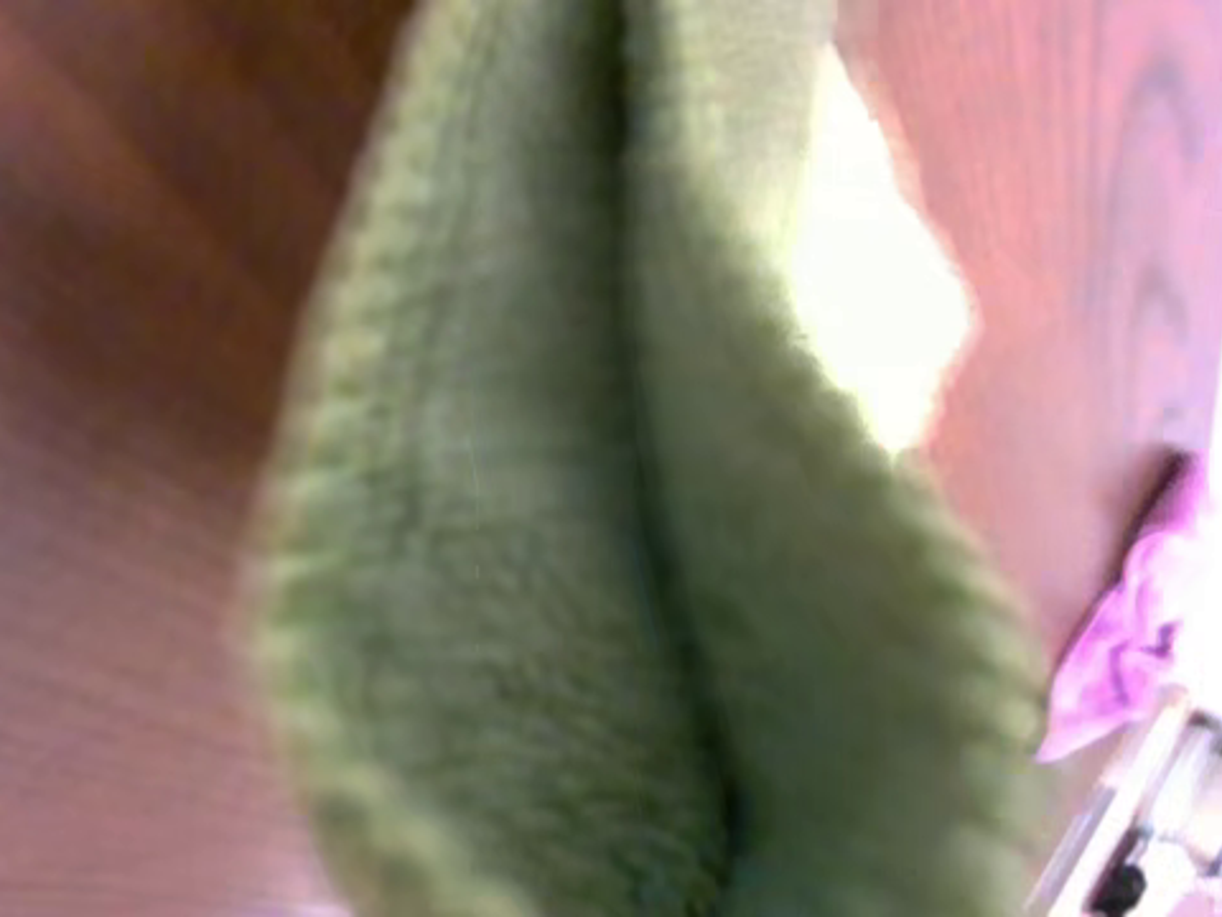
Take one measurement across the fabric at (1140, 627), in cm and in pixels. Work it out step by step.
Real size ≈ 18.5 cm
Edge pixels: (1066, 755), (1208, 513)
Apparent size = √((1208 − 1066)² + (755 − 513)²) = 281 px
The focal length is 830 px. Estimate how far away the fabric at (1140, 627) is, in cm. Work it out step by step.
Depth = focal length × real size ÷ apparent size = 830 × 18.5 ÷ 281 = 54.6 cm
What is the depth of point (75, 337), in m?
0.10
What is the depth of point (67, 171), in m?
0.09
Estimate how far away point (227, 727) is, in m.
0.13
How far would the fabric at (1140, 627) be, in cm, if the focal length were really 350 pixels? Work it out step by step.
Depth = focal length × real size ÷ apparent size = 350 × 18.5 ÷ 281 = 23.0 cm
